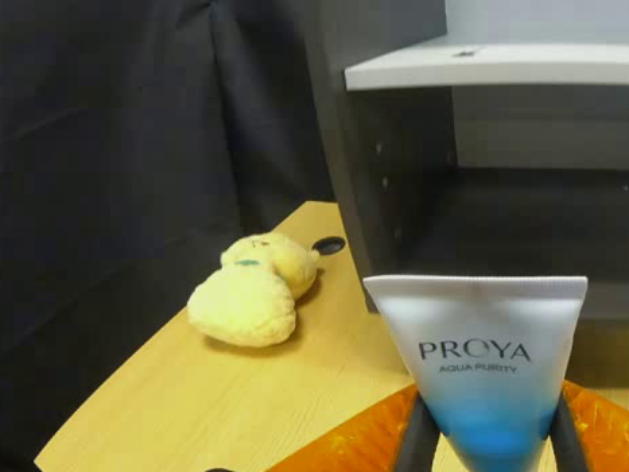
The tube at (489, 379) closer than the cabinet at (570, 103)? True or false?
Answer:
True.
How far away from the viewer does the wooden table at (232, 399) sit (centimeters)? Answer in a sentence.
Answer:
Looking through the camera, the wooden table at (232, 399) is about 45.2 cm away.
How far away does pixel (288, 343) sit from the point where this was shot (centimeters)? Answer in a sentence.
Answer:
From the viewpoint of this photo, pixel (288, 343) is 51.3 cm away.
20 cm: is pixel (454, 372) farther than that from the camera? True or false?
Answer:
False.
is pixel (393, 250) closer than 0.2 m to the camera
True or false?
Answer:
False.
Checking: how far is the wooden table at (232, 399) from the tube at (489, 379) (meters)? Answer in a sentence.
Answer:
Taking depth into account, the wooden table at (232, 399) and the tube at (489, 379) are 0.410 m apart.
